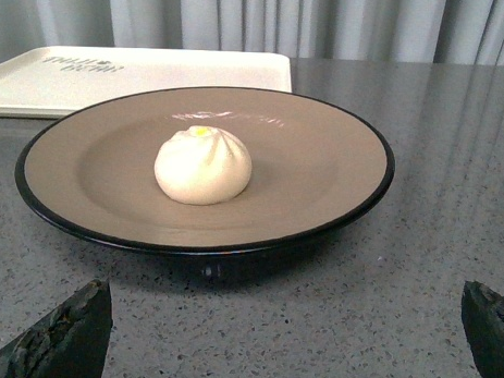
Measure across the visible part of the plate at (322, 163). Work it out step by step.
Physical size ≈ 20.7 cm
Edges: (15, 171), (393, 171)
Size in the image = 393 - 15 = 378 px
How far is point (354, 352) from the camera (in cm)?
19.5
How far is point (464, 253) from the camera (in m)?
0.259
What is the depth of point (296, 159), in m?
0.307
